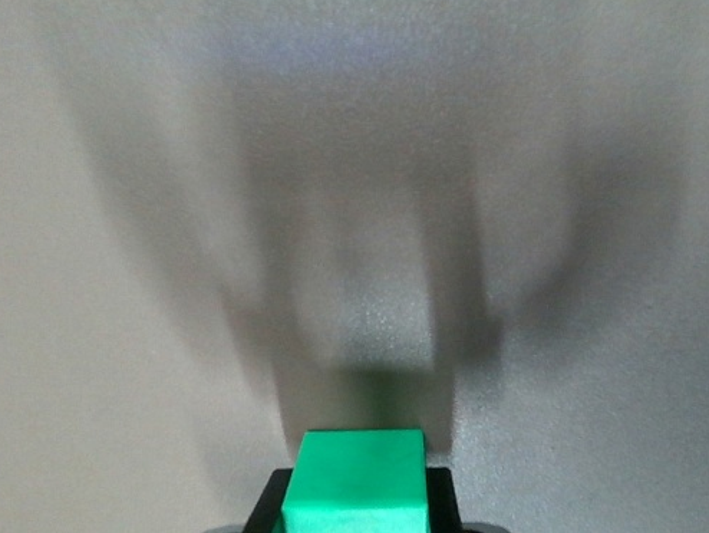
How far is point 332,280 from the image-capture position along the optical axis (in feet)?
0.470

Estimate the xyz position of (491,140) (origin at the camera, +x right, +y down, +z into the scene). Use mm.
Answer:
(31, -29, 126)

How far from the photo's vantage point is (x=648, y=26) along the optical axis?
0.374ft

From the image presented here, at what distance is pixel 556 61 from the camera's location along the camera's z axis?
0.119 metres

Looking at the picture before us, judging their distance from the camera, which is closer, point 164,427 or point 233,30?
point 233,30

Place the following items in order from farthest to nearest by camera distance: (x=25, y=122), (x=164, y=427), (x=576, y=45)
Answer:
(x=164, y=427)
(x=25, y=122)
(x=576, y=45)

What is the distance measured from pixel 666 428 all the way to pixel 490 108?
101mm

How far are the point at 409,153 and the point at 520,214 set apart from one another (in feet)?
0.099

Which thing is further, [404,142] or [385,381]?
[385,381]

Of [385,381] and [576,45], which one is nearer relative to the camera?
[576,45]

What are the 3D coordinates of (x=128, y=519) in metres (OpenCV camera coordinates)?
(-0.073, 0.082, 0.182)

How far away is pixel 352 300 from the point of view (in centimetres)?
14.5

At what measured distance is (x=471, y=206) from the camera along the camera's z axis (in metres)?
0.132

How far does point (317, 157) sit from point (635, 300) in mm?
86

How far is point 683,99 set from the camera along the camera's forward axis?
11.8 centimetres

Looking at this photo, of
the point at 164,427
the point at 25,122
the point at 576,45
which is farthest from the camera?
the point at 164,427

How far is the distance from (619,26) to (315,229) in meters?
0.081

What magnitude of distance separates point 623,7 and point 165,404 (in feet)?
0.502

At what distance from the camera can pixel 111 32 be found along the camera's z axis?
0.129 m

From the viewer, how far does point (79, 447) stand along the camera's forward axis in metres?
0.172

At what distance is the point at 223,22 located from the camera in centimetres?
12.5

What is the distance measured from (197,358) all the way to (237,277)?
28 mm

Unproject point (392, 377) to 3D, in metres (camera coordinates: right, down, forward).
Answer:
(0.010, 0.030, 0.150)
